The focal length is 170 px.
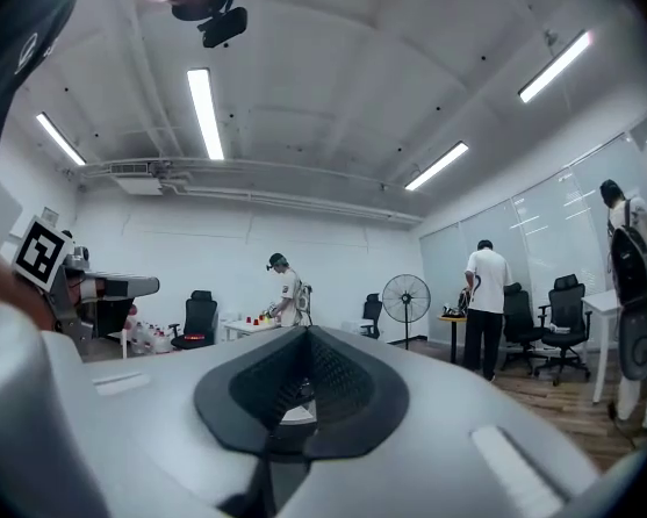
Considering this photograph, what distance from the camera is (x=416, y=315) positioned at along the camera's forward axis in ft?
9.426

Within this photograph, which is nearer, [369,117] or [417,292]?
[369,117]

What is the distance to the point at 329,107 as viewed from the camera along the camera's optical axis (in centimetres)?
215.7

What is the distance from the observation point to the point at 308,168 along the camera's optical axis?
8.110ft

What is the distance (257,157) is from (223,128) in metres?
0.898

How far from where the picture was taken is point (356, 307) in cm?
346.0

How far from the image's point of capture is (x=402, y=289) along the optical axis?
2.955 m

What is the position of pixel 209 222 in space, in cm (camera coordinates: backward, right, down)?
(-287.9, -215.3, -67.1)

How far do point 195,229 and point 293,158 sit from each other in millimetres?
2392

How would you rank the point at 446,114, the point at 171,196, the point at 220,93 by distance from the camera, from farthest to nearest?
the point at 171,196 > the point at 446,114 > the point at 220,93

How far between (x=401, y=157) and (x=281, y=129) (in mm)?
2399

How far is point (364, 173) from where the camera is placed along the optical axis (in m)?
3.792

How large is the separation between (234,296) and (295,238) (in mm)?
1565

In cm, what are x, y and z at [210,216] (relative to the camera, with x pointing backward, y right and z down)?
(-290.3, -215.5, -79.1)

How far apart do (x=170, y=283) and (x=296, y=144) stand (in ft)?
11.325

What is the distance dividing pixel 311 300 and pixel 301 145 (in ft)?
9.604

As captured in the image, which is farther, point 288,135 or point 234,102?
point 288,135

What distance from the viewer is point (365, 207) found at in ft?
10.863

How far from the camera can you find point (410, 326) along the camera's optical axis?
3875mm

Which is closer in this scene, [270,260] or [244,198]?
[270,260]

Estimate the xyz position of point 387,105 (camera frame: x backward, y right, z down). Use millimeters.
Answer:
(-2093, 1053, -2371)

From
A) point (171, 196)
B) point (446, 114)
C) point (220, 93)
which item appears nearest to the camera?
point (220, 93)

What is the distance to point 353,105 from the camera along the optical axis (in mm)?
1988
